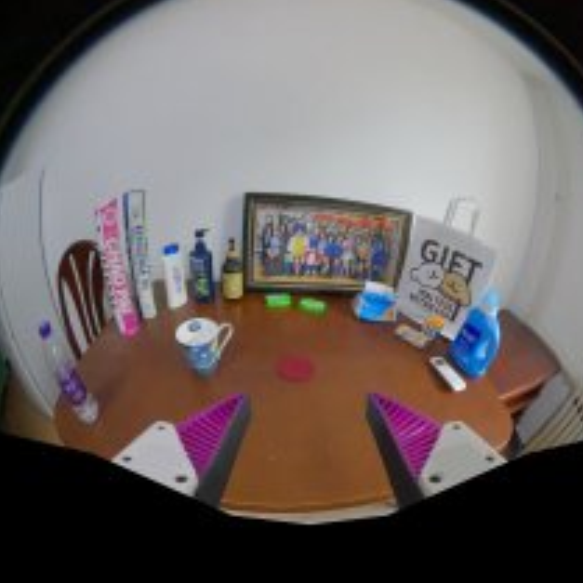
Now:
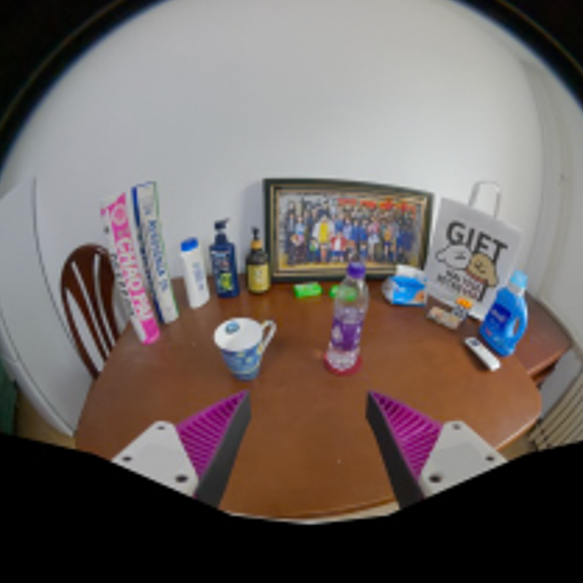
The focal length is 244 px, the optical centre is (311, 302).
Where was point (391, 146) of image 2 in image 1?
[372, 164]
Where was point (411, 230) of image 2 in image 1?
[388, 247]
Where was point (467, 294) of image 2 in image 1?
[439, 313]
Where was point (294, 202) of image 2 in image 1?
[272, 216]
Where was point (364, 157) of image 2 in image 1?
[343, 175]
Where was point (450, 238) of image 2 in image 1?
[424, 256]
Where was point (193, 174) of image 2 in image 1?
[183, 184]
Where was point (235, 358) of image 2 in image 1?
[191, 352]
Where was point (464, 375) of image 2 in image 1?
[423, 393]
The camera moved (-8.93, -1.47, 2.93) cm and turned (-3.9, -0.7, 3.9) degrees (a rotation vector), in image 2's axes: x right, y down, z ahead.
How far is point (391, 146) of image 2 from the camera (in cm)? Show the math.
Same point in image 1: (372, 164)
Lens distortion: too large to triangulate
Depth by eye: about 69.5 cm
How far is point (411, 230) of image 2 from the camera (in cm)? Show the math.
Same point in image 1: (388, 247)
Lens distortion: too large to triangulate
Depth by eye: about 82.0 cm
